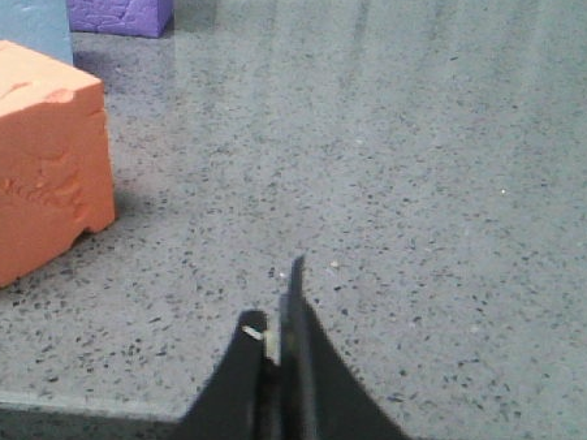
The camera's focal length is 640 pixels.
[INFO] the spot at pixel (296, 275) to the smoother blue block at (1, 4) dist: 22.5cm.
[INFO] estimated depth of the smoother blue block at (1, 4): 29.4cm.
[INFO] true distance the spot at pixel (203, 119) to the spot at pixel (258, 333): 23.6cm.
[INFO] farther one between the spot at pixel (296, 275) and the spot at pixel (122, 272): The spot at pixel (122, 272).
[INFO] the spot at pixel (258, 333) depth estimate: 10.2cm.
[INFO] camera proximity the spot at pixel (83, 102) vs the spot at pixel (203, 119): The spot at pixel (83, 102).
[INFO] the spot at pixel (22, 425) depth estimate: 18.0cm.
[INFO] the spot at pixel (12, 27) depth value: 30.2cm.
